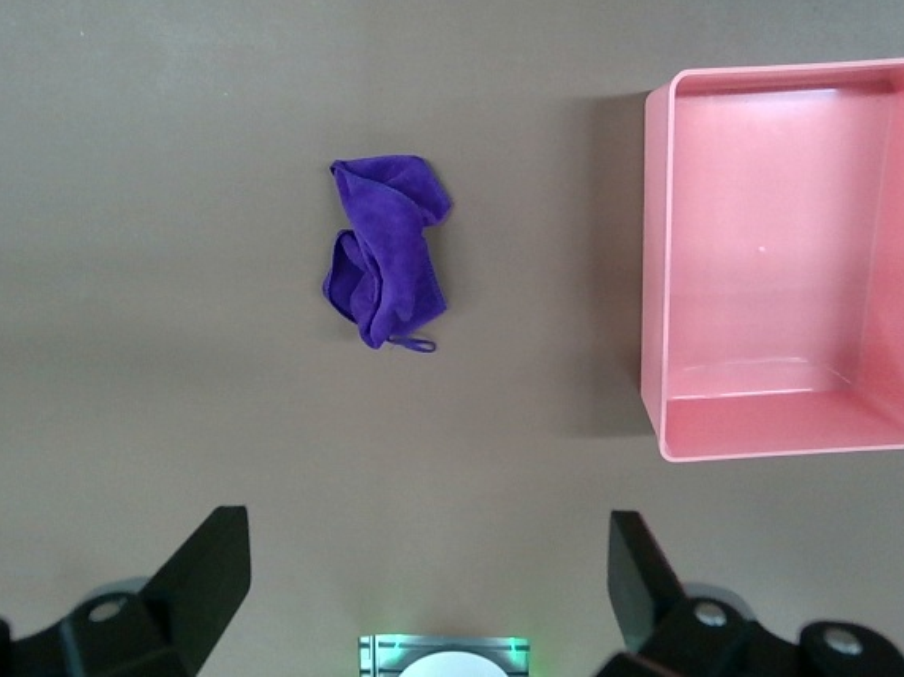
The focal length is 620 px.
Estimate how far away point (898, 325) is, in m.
0.559
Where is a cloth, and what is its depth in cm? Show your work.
Pixel: (383, 271)
Edge pixels: (382, 345), (391, 155)
Size in the image = √((391 − 382)² + (345 − 155)²) = 190 px
Physical size ≈ 16.8 cm
Depth = focal length × physical size ÷ size in the image = 620 × 16.8 ÷ 190 = 54.8 cm
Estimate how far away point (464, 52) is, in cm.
52.9
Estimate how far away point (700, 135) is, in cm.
54.9
